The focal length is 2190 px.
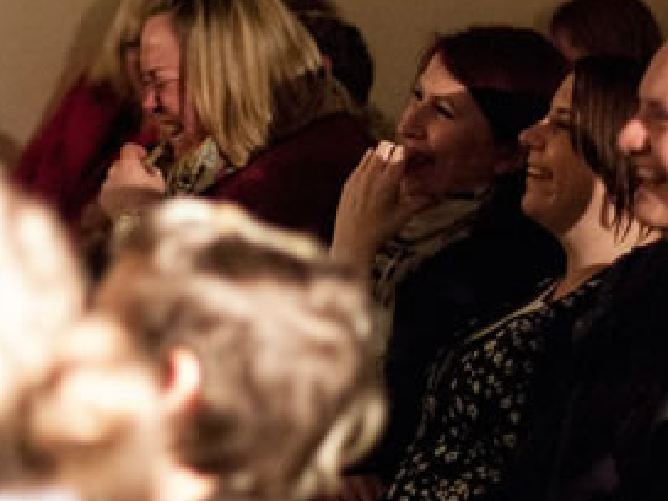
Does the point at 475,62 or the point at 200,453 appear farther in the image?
the point at 475,62

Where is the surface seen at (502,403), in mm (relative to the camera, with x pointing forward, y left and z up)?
(2971, -227, -207)

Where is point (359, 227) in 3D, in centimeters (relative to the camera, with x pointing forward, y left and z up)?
(352, -4, 4)

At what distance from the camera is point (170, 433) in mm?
1597

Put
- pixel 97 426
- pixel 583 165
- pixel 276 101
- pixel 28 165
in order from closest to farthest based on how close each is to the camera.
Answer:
pixel 97 426 < pixel 583 165 < pixel 276 101 < pixel 28 165

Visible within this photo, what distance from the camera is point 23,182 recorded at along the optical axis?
546cm

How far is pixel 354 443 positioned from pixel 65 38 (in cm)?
409

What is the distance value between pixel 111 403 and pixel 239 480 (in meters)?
0.27

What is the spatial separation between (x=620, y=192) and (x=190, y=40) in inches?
50.7

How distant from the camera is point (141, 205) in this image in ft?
13.2

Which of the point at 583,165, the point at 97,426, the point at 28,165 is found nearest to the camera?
the point at 97,426

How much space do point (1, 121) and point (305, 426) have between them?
13.9 feet

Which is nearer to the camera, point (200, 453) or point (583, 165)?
point (200, 453)

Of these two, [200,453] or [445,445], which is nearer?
[200,453]

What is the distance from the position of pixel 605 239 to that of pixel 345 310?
1.47 metres

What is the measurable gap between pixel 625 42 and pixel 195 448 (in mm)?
3465

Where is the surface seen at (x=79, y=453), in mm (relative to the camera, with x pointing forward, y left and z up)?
(1377, 160, -128)

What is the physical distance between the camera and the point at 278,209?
3.87 metres

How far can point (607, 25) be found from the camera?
496 centimetres

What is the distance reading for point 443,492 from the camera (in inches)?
119

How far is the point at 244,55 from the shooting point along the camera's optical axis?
403 centimetres

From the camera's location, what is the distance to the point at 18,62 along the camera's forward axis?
5.71 m

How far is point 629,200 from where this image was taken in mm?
2990
